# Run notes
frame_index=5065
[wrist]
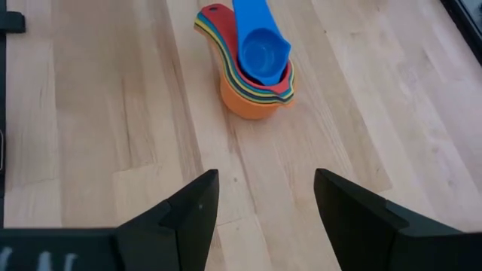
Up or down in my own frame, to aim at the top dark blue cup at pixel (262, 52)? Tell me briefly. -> That's a move up.
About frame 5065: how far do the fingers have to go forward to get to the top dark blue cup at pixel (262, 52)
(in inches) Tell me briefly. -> 6.7 in.
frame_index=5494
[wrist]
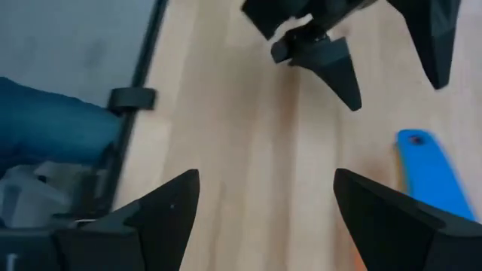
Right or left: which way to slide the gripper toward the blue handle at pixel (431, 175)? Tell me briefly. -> For the blue handle at pixel (431, 175), it's right.
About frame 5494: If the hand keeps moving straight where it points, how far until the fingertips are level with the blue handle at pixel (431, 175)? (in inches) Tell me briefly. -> Around 2.1 in forward.
